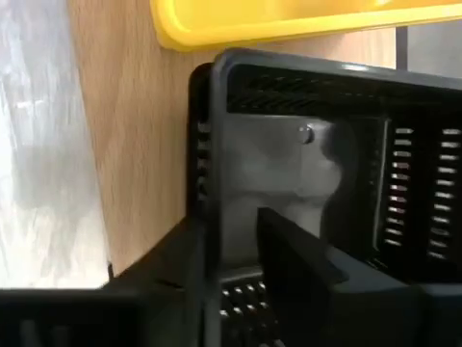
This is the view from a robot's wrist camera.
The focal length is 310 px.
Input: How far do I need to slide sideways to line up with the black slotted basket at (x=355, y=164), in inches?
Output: About 3 in to the right, I think.
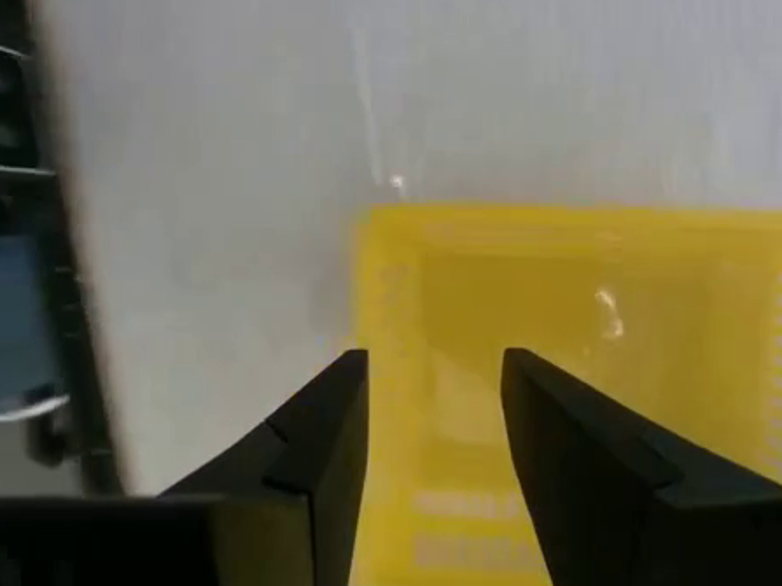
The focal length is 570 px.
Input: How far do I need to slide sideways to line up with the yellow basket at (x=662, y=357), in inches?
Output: About 3 in to the right, I think.
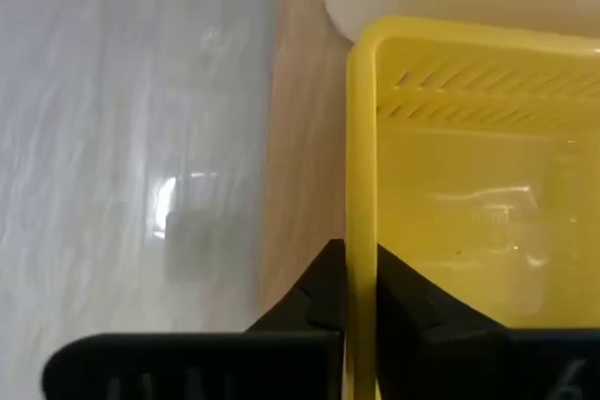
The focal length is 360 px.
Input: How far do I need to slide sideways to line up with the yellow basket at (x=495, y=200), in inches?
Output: About 3 in to the right, I think.
